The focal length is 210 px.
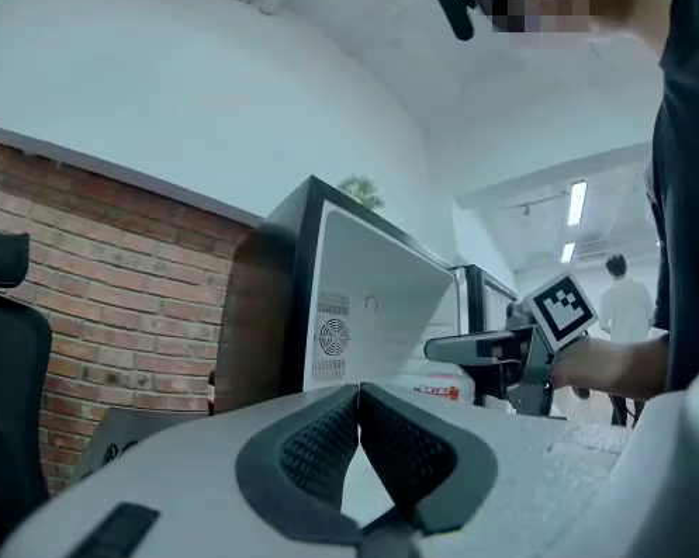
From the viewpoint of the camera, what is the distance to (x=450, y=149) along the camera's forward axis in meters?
1.578

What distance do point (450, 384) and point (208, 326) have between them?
0.731 metres

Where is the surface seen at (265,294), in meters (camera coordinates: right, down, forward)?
(-0.099, 0.018, 0.241)

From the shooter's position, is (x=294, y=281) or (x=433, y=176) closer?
(x=294, y=281)

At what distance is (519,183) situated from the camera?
3.961 feet

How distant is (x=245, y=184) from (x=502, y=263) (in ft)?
15.088

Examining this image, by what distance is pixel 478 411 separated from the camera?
6.9 centimetres

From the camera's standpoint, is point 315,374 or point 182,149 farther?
point 182,149

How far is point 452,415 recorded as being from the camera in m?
0.069

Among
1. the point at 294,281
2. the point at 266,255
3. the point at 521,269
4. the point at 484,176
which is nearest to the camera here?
the point at 294,281

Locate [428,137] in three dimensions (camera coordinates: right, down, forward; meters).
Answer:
(0.766, -1.412, 1.775)

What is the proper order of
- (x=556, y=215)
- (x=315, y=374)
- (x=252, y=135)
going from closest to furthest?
(x=315, y=374) < (x=252, y=135) < (x=556, y=215)

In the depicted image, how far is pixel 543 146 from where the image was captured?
3.287 ft

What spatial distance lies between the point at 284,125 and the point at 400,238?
851 millimetres

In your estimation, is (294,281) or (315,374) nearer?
(294,281)

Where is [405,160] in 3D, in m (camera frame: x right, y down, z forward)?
(0.429, -0.919, 1.476)

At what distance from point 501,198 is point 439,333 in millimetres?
1590

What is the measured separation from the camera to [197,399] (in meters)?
0.562

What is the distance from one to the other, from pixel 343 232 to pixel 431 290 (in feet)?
1.012

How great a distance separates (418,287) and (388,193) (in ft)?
3.033

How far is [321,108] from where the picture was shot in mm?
954

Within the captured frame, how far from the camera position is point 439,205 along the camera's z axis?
4.902 ft

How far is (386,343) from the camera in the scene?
0.563 m
